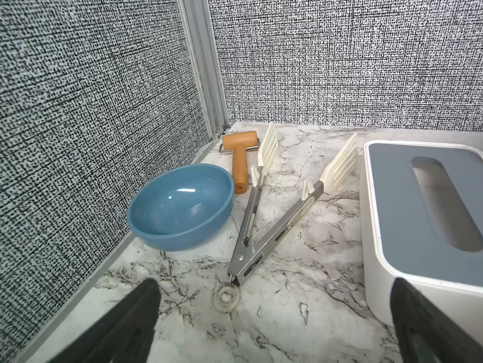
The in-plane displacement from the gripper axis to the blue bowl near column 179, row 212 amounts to 11.3 centimeters to the left and 10.3 centimeters down.
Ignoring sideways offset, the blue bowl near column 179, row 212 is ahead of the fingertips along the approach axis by 16.9 centimeters.
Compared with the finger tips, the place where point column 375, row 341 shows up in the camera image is lower.
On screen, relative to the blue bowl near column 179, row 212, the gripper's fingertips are lower.
